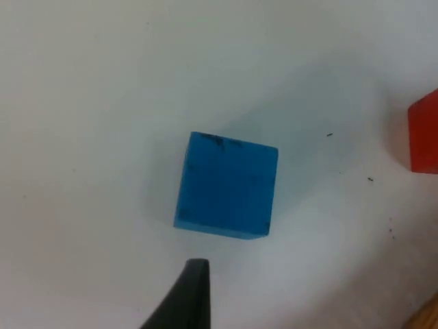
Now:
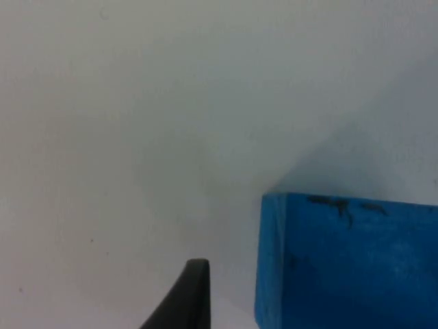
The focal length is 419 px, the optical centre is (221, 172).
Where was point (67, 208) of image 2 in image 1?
[61, 149]
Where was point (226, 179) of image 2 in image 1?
[164, 143]
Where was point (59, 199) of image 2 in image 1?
[57, 144]
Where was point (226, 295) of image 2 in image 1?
[157, 211]
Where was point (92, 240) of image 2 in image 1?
[74, 171]
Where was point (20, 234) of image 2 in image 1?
[28, 162]
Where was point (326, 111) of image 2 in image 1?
[229, 109]
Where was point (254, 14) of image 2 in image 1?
[191, 49]
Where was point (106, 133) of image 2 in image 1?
[91, 107]
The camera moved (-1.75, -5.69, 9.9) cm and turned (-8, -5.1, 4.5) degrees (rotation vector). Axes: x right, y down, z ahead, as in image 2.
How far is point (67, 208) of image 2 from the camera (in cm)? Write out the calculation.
In image 1: (61, 149)
Lens distortion: small
Corrected for the turn = (61, 149) rotated by (8, 5.1, -4.5) degrees = (97, 102)
Shift in y = 102 - 208 = -106 px
Pixels from centre = 102 - 172 = -70 px
Depth = (focal length * move down - pixels from centre * move ahead) / shift = (419 * (-5.69) - (-70) * 9.9) / (-106) = (-2384.11 - (-693)) / (-106) = -1691.11 / (-106) = 16.0 cm
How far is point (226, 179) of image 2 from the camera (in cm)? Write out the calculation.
In image 1: (164, 143)
Lens distortion: small
Corrected for the turn = (164, 143) rotated by (8, 5.1, -4.5) degrees = (197, 87)
Shift in y = 87 - 179 = -92 px
Pixels from centre = 87 - 172 = -85 px
Depth = (focal length * move down - pixels from centre * move ahead) / shift = (419 * (-5.69) - (-85) * 9.9) / (-92) = (-2384.11 - (-841.5)) / (-92) = -1542.61 / (-92) = 16.8 cm
